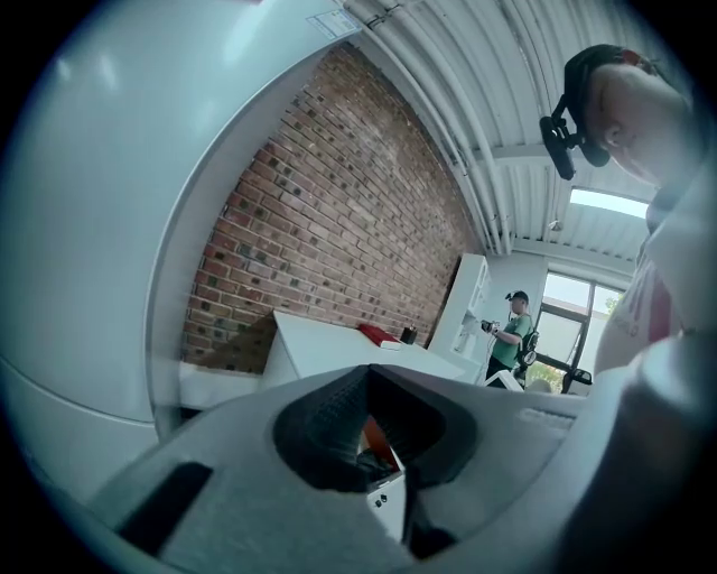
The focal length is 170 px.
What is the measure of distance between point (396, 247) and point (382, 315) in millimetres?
542

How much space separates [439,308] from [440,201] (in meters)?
1.234

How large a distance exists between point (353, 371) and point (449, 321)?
200.0 cm

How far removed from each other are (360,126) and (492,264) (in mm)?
3113

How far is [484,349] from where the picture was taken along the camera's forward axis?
2284 millimetres

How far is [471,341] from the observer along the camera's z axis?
2.107 m

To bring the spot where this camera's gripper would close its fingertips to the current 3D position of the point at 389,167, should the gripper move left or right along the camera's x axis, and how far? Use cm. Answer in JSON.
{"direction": "right", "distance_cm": 15.9}

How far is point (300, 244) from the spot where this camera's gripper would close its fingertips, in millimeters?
813

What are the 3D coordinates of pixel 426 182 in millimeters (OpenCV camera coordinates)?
(537, -891, 1308)

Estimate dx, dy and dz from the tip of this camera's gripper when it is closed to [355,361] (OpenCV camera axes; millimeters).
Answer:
(-47, 272, 553)

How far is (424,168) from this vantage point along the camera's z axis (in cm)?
125.6

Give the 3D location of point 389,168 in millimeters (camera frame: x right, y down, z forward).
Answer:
(167, -795, 1032)

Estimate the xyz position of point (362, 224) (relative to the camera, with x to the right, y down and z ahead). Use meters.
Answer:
(-0.017, -0.364, 1.013)

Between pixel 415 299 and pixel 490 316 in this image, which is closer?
pixel 415 299

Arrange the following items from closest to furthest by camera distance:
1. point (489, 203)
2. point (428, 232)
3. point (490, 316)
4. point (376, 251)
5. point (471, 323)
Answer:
point (376, 251)
point (428, 232)
point (489, 203)
point (471, 323)
point (490, 316)

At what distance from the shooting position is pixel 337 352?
2.213ft

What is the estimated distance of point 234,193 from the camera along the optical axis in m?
0.564

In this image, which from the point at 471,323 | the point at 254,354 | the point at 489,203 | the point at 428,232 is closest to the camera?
the point at 254,354

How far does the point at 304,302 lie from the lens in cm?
88.9

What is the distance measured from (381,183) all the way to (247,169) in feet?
2.601

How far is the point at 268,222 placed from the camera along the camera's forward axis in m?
0.688

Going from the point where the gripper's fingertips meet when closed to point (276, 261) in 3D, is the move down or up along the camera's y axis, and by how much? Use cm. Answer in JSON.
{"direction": "up", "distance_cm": 15.8}

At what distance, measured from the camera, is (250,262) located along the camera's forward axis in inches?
26.72

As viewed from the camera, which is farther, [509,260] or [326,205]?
[509,260]

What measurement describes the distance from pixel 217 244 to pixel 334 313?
2.362ft

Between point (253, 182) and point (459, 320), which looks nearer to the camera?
point (253, 182)

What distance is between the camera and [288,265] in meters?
0.795
